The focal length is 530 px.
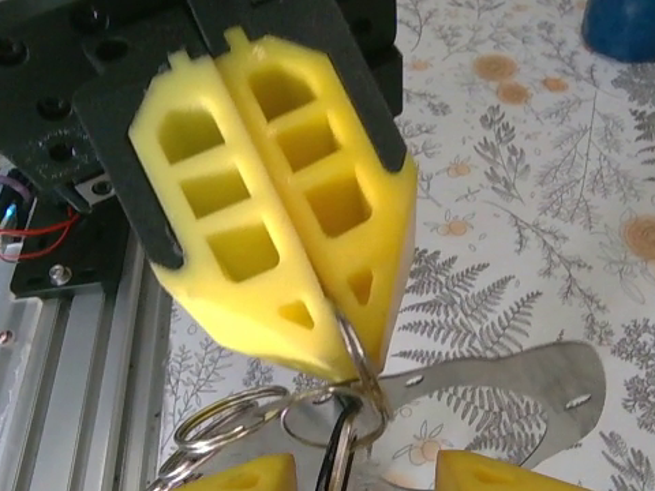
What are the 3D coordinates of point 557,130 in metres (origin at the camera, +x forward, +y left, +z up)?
(0.417, -0.183, 0.092)

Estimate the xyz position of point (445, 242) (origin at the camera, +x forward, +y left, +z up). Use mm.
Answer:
(358, -80, 2)

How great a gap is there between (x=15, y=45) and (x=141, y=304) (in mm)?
270

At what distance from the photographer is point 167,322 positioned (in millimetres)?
346

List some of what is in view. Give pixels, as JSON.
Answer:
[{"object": "flat silvery strip", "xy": [532, 392]}]

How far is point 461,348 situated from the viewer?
1.005ft

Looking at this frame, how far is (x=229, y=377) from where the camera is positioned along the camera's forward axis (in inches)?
12.26

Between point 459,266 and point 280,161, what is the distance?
0.266m

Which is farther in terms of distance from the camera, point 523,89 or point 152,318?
point 523,89

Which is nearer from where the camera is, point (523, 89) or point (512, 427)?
point (512, 427)

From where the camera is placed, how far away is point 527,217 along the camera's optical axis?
364 millimetres

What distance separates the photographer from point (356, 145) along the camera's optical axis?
9.9cm

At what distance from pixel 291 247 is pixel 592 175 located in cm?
35.7

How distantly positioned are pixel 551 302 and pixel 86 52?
291mm

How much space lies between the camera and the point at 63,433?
0.301 metres

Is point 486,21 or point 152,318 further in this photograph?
point 486,21

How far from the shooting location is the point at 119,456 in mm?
293

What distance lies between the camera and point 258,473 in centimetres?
8.0
